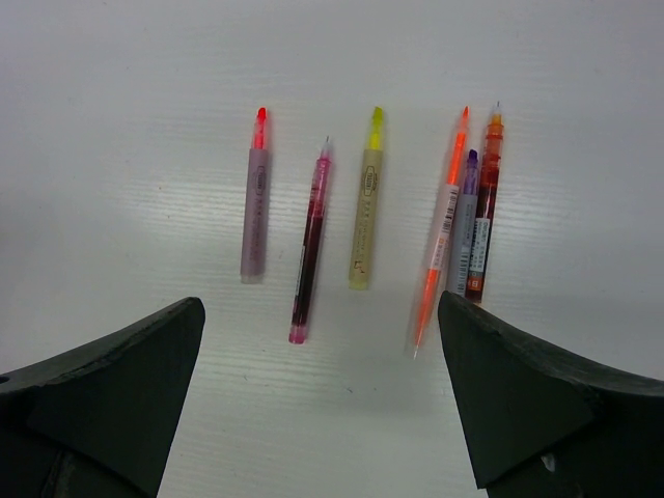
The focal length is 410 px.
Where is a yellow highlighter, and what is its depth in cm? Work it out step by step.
Position in the image: (365, 208)
Edge pixels: (357, 289), (377, 107)
Apparent size = sqrt((377 - 357)^2 + (289 - 107)^2) = 183 px
True size: about 10.6 cm
Depth = focal length * true size / apparent size = 410 * 10.6 / 183 = 23.7 cm
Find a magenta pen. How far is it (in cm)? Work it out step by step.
Position in the image: (312, 244)
Edge pixels: (296, 344), (328, 137)
Apparent size = sqrt((328 - 296)^2 + (344 - 137)^2) = 209 px
True size: about 12.5 cm
Depth = focal length * true size / apparent size = 410 * 12.5 / 209 = 24.5 cm
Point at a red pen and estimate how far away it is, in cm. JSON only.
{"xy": [482, 208], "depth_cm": 22.5}
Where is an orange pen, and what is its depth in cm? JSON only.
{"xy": [441, 250], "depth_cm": 23.4}
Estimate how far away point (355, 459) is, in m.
0.247
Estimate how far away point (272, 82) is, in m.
0.246
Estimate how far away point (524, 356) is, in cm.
8.7
